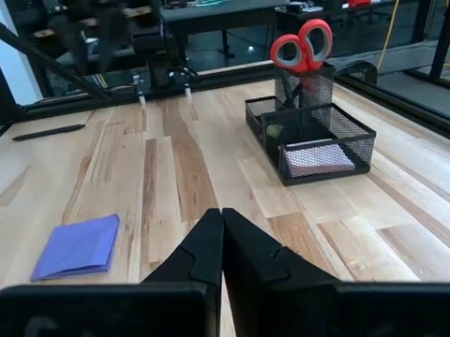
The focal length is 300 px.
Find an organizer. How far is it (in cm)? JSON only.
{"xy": [315, 158], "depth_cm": 35.9}
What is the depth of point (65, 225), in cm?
34.8
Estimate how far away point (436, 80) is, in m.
2.68
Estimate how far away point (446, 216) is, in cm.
28.7
